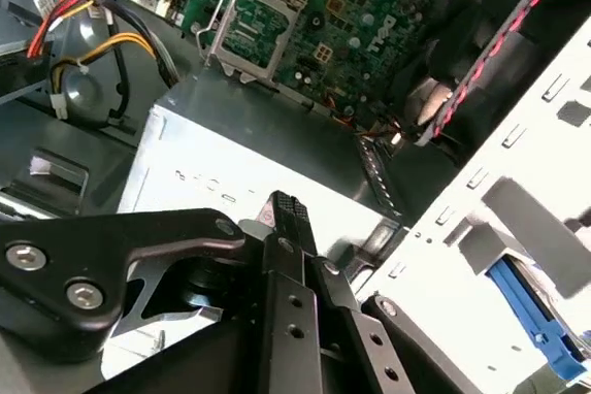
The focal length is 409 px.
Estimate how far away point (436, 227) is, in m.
0.20
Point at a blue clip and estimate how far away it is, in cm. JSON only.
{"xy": [540, 321], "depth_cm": 30.1}
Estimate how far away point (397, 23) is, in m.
0.28
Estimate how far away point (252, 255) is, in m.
0.12
